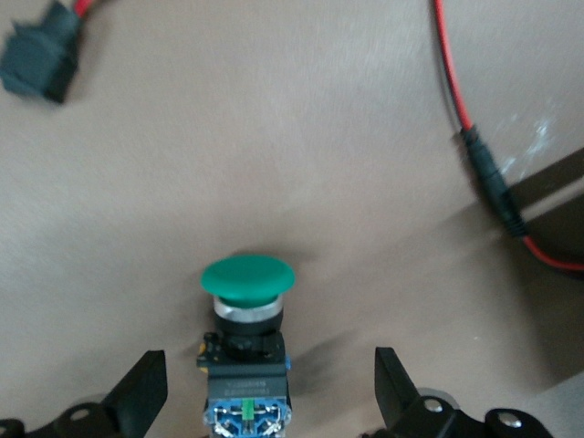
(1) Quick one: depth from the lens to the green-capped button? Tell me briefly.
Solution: The green-capped button sits about 5.5 inches away.
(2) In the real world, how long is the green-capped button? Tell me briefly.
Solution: Roughly 1.5 inches.
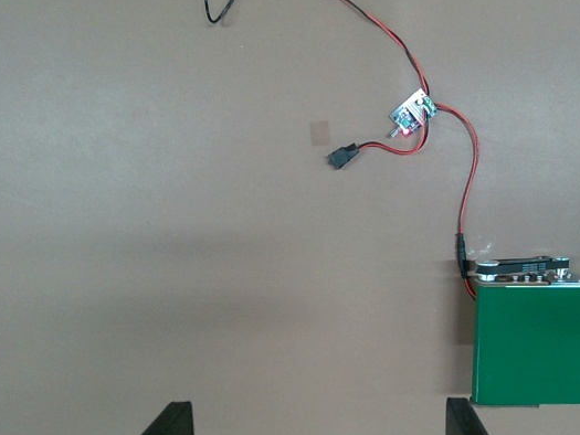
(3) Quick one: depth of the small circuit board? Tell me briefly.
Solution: The small circuit board sits about 20.6 inches away.
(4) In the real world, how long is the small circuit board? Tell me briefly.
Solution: Roughly 2.5 inches.
